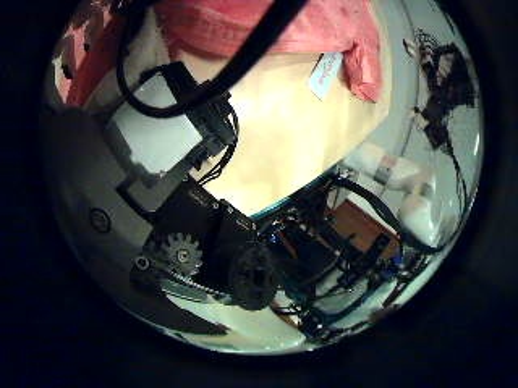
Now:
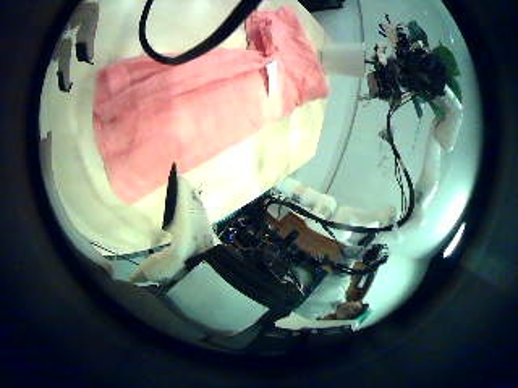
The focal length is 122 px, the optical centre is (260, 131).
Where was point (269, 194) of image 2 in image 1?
[333, 173]
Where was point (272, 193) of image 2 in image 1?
[339, 169]
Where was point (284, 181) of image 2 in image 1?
[358, 149]
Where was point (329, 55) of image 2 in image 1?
out of view
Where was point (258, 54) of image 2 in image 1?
out of view
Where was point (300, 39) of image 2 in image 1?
out of view
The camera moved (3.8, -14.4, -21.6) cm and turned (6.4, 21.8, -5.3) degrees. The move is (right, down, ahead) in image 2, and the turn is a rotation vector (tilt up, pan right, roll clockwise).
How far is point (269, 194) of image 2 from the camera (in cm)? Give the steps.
In image 1: (333, 173)
Lens distortion: too large to triangulate
Estimated depth ≈ 61.8 cm
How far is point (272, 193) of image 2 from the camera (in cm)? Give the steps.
In image 1: (339, 169)
Lens distortion: too large to triangulate
Estimated depth ≈ 62.3 cm
